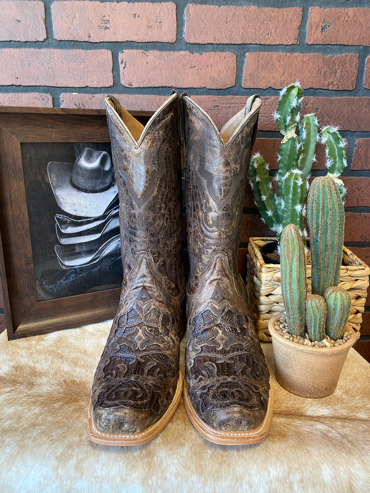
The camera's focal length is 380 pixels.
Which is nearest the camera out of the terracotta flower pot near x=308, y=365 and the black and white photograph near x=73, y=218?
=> The terracotta flower pot
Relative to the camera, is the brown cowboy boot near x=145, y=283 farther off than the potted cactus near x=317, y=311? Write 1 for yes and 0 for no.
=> 1
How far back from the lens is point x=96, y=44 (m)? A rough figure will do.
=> 0.61 m
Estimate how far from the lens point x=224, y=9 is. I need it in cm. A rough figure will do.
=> 60 cm
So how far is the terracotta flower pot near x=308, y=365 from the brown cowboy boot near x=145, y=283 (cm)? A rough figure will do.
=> 24 cm
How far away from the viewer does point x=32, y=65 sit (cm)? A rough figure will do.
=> 61 cm
